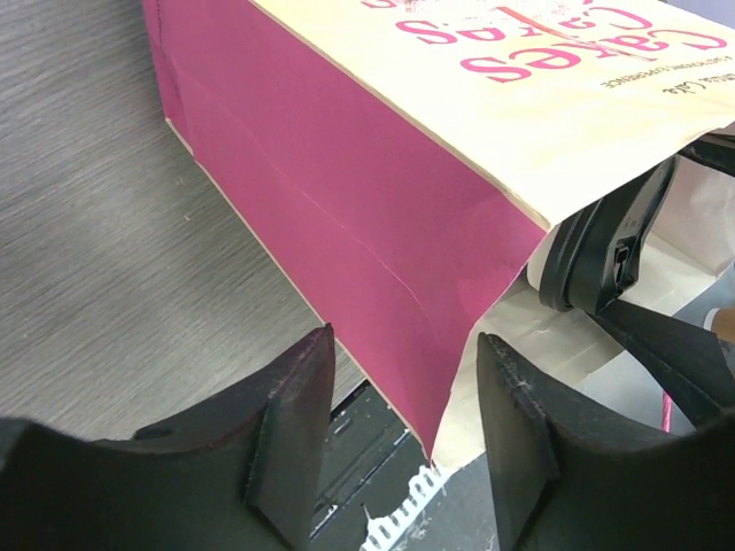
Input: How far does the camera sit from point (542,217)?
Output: 3.7 inches.
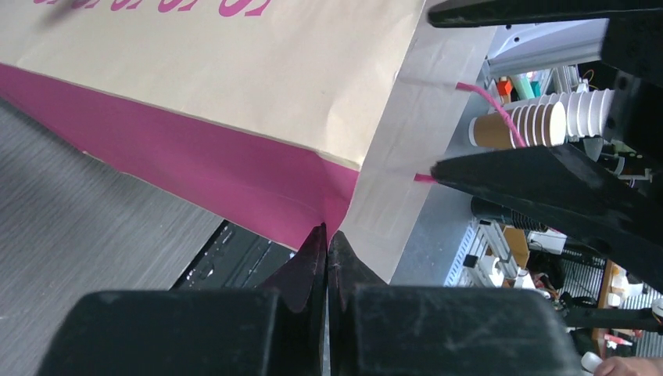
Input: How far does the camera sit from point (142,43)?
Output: 4.6 inches.
